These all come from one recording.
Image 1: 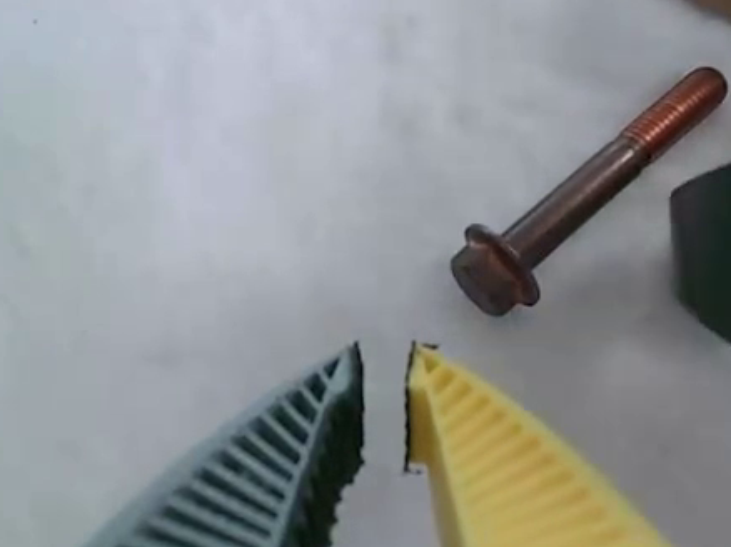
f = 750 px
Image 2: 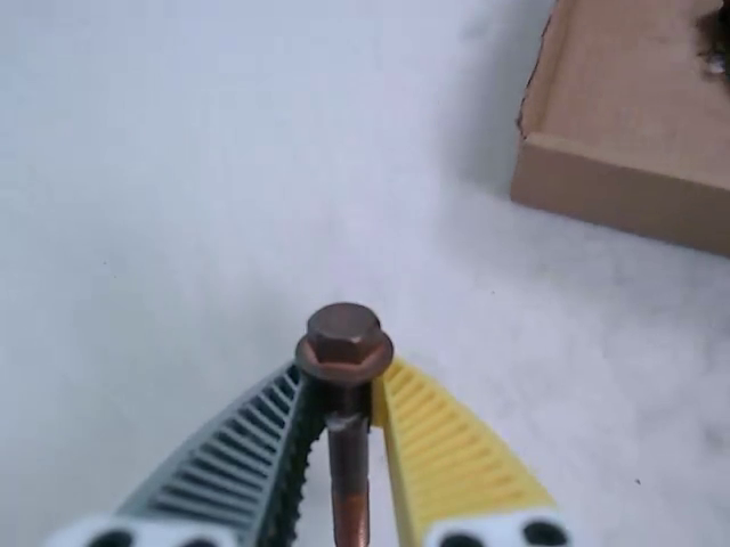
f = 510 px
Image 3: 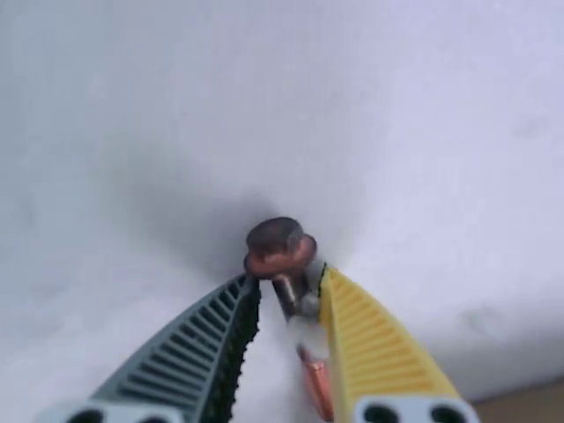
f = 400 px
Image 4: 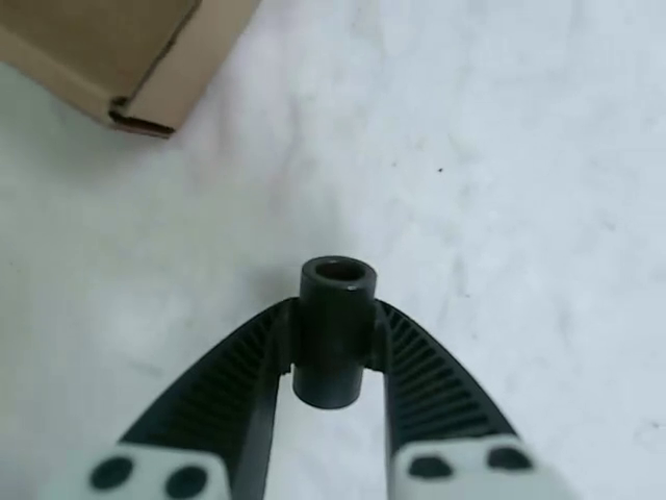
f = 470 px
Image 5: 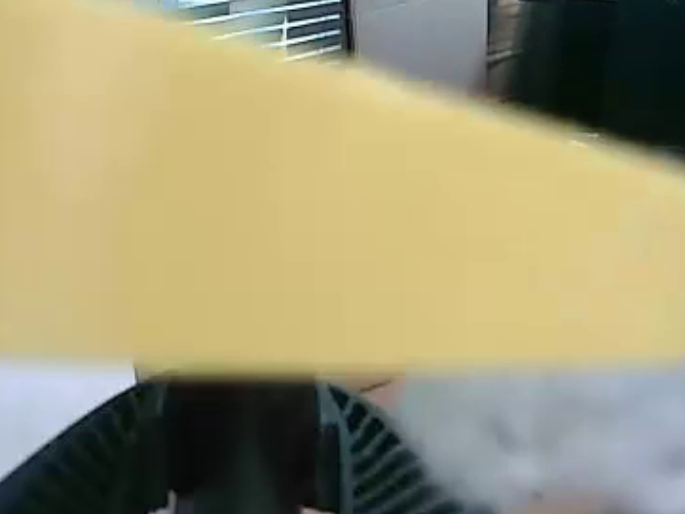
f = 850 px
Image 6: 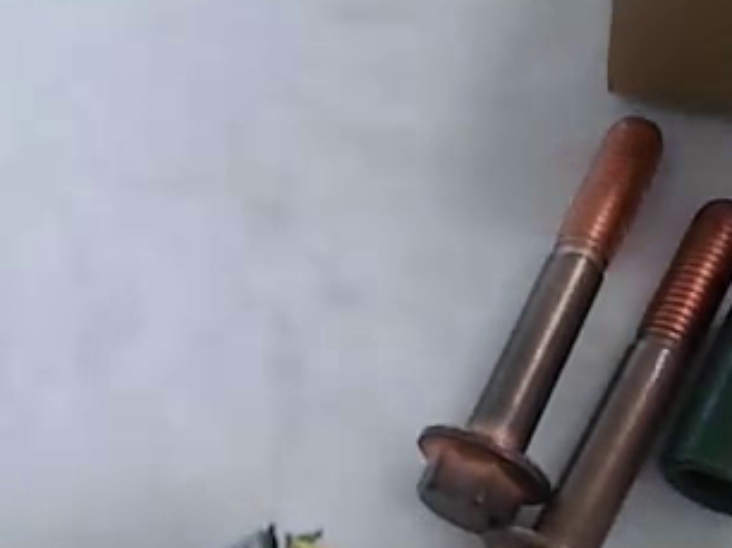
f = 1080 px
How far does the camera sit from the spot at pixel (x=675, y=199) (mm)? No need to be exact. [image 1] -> About 143 mm
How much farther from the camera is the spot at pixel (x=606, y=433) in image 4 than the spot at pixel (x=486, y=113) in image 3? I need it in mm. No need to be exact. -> 29 mm
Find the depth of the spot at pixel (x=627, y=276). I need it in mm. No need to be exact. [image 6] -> About 173 mm
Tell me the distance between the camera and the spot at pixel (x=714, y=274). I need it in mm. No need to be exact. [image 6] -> About 163 mm
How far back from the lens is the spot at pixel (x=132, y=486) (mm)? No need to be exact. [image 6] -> About 170 mm
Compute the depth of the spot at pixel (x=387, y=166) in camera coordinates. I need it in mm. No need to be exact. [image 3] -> About 131 mm
